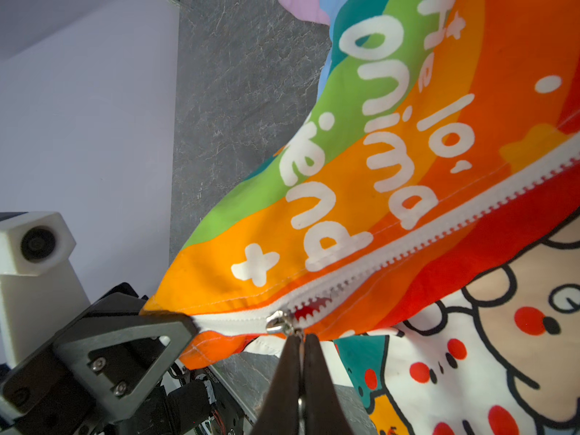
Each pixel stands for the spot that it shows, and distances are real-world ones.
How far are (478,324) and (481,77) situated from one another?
0.119 metres

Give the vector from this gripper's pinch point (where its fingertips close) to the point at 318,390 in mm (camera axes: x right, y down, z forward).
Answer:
(5, -4, -29)

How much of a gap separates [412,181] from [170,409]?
46.8 centimetres

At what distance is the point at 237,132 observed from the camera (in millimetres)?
385

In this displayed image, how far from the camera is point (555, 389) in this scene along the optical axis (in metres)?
0.106

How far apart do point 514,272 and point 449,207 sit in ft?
0.142

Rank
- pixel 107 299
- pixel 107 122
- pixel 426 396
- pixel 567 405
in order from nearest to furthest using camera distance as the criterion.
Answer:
pixel 567 405 → pixel 426 396 → pixel 107 299 → pixel 107 122

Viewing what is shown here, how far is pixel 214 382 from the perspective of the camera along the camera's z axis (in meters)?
0.441

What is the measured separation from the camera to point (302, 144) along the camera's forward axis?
0.119m

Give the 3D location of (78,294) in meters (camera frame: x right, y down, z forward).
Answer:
(-0.156, 0.053, 0.189)

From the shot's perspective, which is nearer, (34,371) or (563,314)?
(563,314)

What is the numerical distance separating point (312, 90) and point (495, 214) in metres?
0.218

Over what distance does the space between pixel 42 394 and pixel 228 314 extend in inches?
4.41

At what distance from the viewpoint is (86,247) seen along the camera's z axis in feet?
1.802

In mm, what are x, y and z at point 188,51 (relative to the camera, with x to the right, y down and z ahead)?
(-215, -332, 518)

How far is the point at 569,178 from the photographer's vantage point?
105mm

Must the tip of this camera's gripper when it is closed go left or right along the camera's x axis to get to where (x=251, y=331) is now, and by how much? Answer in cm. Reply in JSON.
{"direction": "left", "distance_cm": 2.5}

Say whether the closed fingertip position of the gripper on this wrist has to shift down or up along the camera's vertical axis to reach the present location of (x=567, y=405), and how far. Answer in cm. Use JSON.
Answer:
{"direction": "down", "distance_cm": 2.9}

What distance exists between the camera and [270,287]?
0.433 feet

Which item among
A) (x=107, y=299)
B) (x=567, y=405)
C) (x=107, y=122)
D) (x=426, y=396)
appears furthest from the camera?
(x=107, y=122)

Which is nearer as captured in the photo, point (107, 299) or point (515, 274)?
point (515, 274)

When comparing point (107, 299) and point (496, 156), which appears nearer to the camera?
point (496, 156)

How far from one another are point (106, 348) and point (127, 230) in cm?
50.6

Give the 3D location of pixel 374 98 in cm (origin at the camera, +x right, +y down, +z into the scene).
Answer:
(4.0, -5.2, 11.1)

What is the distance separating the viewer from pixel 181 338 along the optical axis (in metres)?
0.158

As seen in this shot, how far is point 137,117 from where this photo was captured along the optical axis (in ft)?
1.909

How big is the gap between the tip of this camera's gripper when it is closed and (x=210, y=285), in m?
0.066
